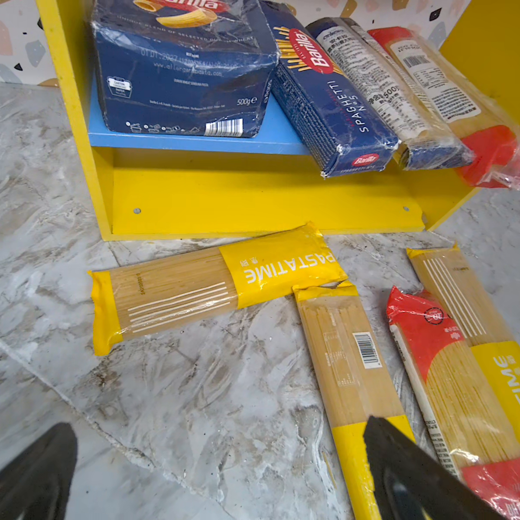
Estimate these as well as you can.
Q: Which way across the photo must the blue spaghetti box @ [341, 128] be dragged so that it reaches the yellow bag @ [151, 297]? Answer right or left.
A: Left.
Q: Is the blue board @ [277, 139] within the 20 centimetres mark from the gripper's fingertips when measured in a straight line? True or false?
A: False.
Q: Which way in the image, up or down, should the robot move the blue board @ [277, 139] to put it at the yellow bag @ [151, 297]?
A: Down.
